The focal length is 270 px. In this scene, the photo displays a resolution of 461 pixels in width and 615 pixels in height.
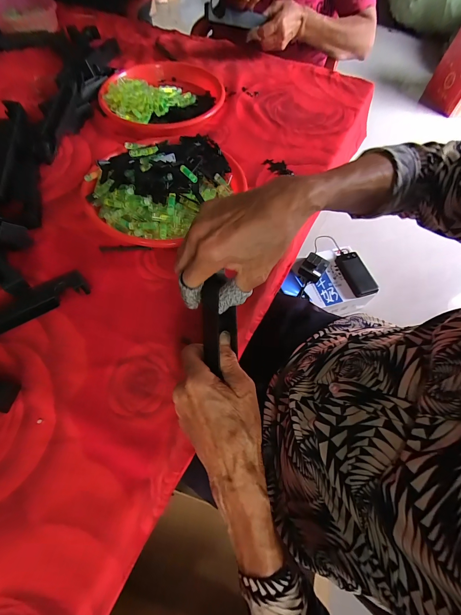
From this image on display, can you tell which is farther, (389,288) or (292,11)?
(389,288)

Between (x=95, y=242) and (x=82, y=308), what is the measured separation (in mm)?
111

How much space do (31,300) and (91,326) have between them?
7.8 cm

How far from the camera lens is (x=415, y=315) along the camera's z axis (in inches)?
40.82

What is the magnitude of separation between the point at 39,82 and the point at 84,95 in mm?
188

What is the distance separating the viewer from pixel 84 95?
1.774ft

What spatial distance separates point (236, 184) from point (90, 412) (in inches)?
16.10

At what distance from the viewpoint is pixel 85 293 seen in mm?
378

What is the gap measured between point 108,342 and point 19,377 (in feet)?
0.353

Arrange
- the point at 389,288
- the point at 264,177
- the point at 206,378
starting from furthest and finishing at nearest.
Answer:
the point at 389,288 > the point at 264,177 > the point at 206,378

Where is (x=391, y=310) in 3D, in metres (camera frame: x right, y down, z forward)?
(0.623, 0.012, 1.051)

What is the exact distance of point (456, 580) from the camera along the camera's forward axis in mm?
152

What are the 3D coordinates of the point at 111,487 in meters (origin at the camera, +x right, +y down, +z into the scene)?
(-0.125, 0.189, 0.286)

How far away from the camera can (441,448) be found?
19.5cm

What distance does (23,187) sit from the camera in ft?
1.494

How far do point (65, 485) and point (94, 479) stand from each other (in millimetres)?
30

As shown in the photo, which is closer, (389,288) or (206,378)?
(206,378)

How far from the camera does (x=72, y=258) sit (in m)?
0.406

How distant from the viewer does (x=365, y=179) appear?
264 mm

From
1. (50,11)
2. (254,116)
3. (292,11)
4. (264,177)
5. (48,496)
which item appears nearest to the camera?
(48,496)

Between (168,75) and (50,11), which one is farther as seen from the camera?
(50,11)

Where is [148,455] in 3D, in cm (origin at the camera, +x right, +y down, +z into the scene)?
(-8.9, 16.0, 29.4)

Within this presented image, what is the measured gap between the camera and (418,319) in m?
1.036
